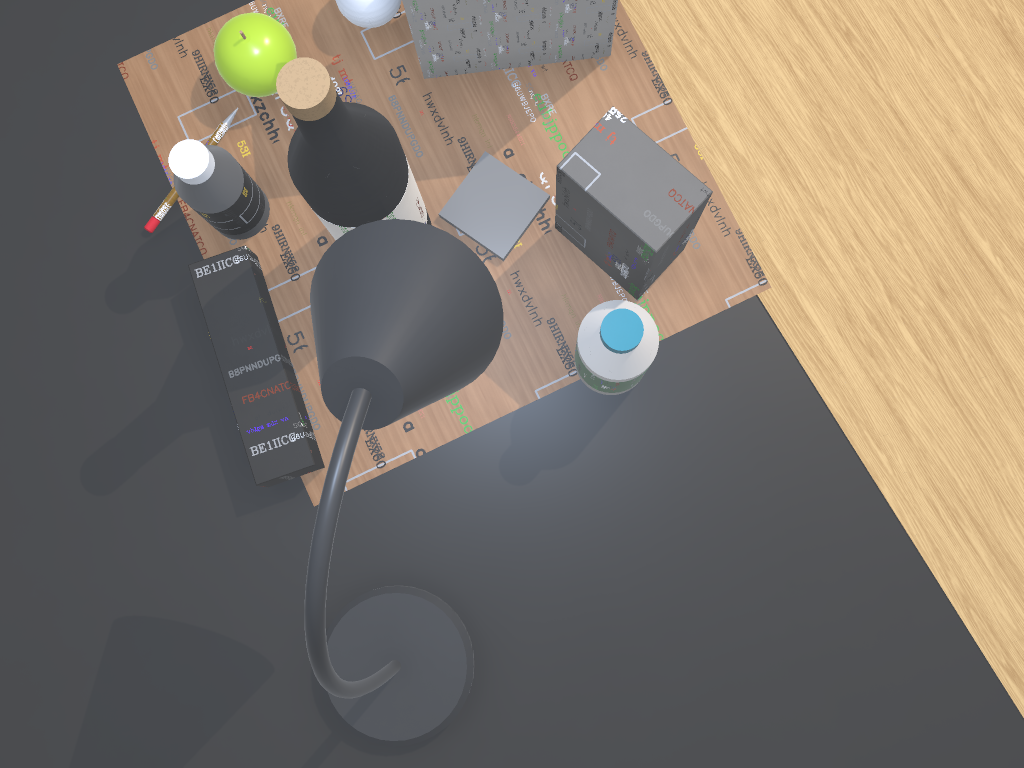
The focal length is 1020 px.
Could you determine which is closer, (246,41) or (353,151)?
(353,151)

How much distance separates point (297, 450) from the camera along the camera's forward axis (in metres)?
0.803

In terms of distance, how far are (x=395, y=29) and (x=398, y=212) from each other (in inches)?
9.86

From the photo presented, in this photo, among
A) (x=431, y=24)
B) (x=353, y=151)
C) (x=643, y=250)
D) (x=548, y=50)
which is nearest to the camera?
(x=353, y=151)

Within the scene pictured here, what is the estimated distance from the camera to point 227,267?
82.5cm

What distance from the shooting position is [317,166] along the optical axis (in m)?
0.638

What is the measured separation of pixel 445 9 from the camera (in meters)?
0.765

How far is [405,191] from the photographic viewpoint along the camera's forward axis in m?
0.710

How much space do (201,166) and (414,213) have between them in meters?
0.158

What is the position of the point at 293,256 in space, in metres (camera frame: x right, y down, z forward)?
(-0.184, -0.108, 0.862)

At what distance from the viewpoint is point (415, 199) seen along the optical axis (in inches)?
29.55

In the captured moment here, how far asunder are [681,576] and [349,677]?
27.3 cm

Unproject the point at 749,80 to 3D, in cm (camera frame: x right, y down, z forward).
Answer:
(38.7, -49.4, 166.2)

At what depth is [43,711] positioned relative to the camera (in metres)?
0.819

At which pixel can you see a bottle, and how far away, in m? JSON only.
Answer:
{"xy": [344, 154], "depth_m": 0.629}

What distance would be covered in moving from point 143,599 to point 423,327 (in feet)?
1.528

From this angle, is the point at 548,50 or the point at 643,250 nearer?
the point at 643,250

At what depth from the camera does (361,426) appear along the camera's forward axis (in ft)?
1.545
